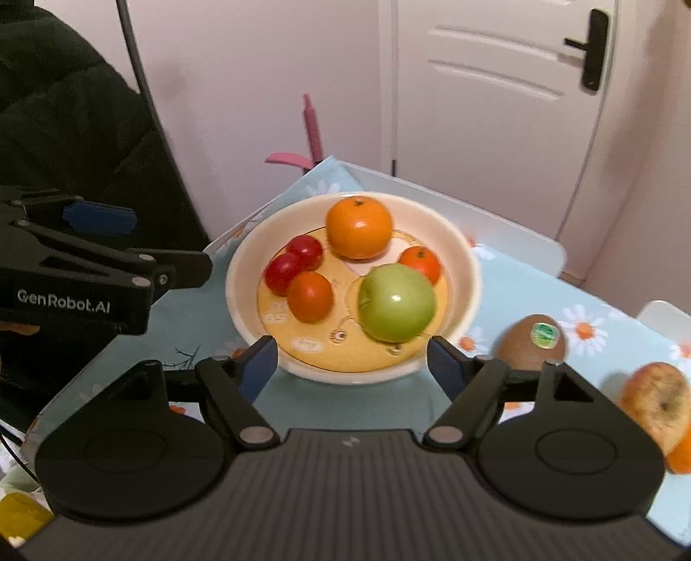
Question: Which is further into the scene, the cream bowl or the kiwi?
Answer: the cream bowl

Question: Which is farther away in this picture, the light blue daisy cloth or the green apple?
Answer: the light blue daisy cloth

Question: need width of the green apple
Give it in centimetres.
Answer: roughly 5.3 centimetres

